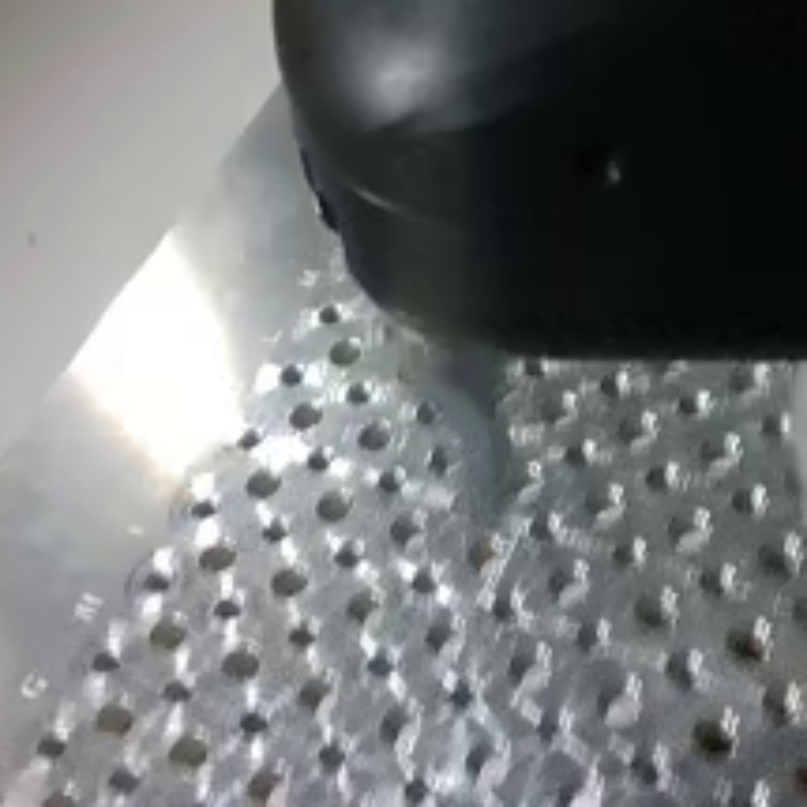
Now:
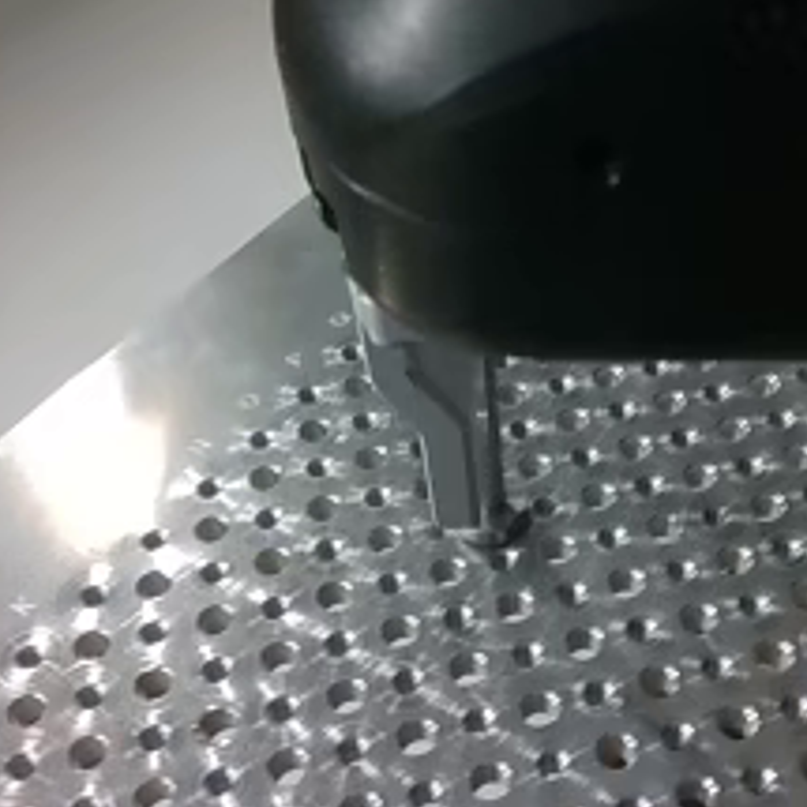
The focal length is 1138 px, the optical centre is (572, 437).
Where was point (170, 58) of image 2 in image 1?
out of view
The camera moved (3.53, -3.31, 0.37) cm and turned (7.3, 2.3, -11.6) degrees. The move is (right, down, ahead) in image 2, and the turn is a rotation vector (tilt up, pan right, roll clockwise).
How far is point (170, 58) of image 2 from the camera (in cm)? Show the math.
Same point in image 1: out of view, so can't triangulate
Depth by eye ≈ 46.2 cm
